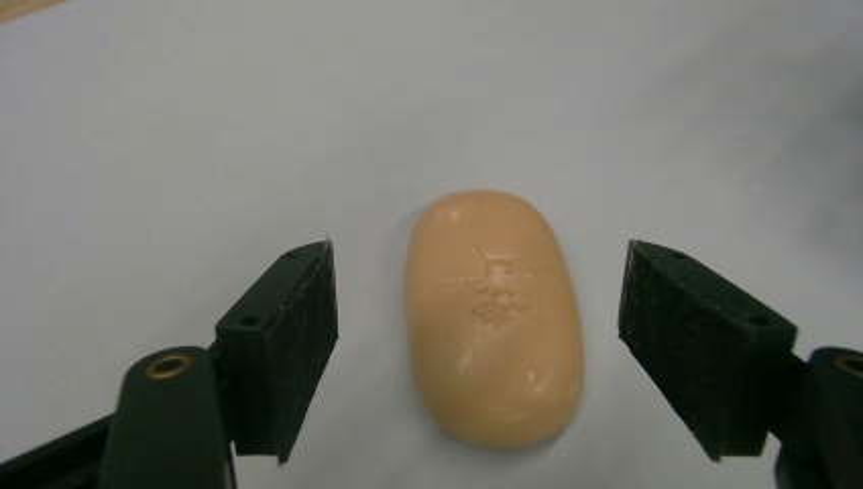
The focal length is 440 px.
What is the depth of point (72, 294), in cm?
16.8
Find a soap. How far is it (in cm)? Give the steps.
Pixel: (493, 306)
Edge pixels: (482, 190), (504, 448)
Size in pixels = √((504 - 482)² + (448 - 190)²) = 259 px
Real size ≈ 8.8 cm
Depth = focal length · real size / size in pixels = 440 · 8.8 / 259 = 14.9 cm
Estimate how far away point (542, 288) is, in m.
0.145
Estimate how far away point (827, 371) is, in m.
0.061
